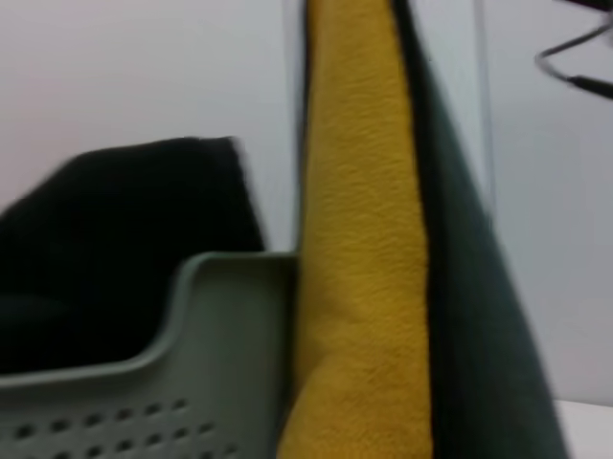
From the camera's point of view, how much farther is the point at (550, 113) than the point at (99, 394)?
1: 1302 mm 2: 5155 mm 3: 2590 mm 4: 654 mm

4

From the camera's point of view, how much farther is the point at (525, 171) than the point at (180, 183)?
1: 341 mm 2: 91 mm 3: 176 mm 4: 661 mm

4

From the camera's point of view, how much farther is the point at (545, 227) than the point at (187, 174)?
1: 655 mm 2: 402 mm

1

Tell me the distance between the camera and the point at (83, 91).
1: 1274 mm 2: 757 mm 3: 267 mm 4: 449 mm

4

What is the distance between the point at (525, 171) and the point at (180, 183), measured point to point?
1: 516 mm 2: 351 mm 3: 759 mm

3

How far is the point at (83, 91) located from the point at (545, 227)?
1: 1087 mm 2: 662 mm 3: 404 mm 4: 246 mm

2

